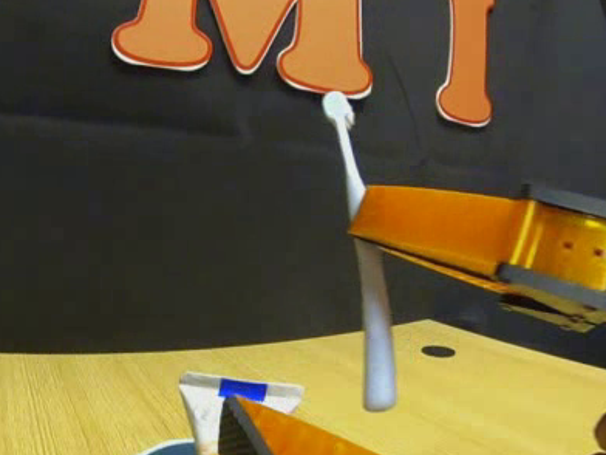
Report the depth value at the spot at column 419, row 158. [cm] 79.7 cm
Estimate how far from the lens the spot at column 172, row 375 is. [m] 0.564 m
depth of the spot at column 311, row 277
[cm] 73.4 cm
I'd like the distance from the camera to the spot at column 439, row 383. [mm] 636 mm
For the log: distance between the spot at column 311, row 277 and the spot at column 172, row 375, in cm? 26.3 cm
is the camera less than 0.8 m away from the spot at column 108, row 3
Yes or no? yes
